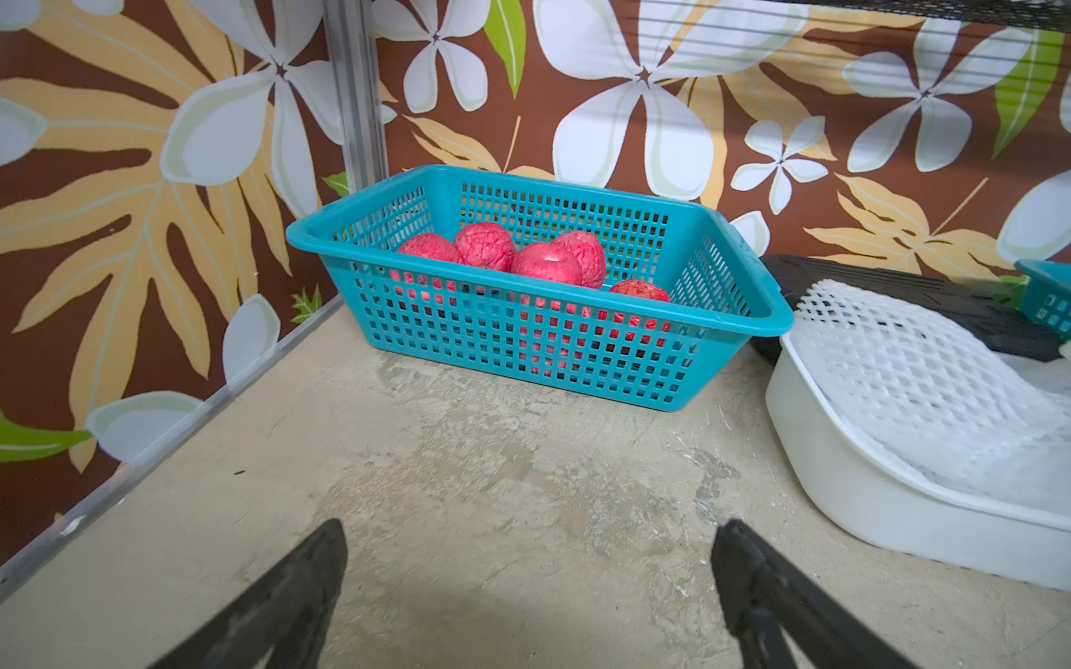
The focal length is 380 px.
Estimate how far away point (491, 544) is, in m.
0.21
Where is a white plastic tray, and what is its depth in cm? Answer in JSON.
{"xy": [905, 514], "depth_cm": 20.1}
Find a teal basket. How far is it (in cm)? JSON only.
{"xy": [637, 352], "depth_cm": 27.5}
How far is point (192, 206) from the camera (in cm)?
28.6
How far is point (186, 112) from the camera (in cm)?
27.1
